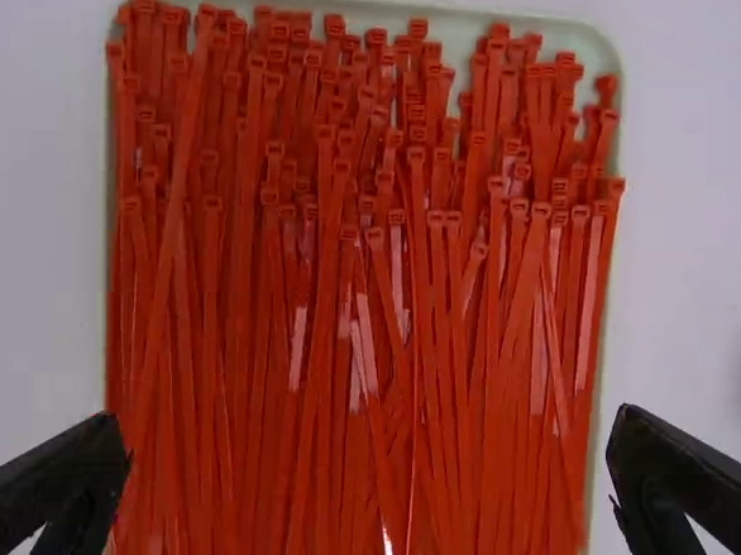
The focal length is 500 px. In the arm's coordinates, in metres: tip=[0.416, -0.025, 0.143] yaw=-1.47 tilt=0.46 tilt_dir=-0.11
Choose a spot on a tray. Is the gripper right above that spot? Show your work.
Tray: pixel (455, 27)
Where the gripper would land: (335, 321)
Gap right in the picture ≈ 0.064 m
Gap up in the picture ≈ 0.152 m
Picture right, in the arm's axes = (cos(yaw), sin(yaw)) = (cos(-1.47), sin(-1.47)) = (0.101, -0.995)
Picture up, in the arm's axes = (-sin(yaw), cos(yaw)) = (0.995, 0.101)
Move = gap right * picture right + gap up * picture up = 0.064 * (0.101, -0.995) + 0.152 * (0.995, 0.101) = (0.158, -0.048) m
Goal = tip + move = (0.416, -0.025) + (0.158, -0.048) = (0.574, -0.073) m
Distance to move = sqrt(0.158^2 + (-0.048)^2) = 0.165 m
Lined up (within 0.02 m)? 0.165 >= 0.02, so no
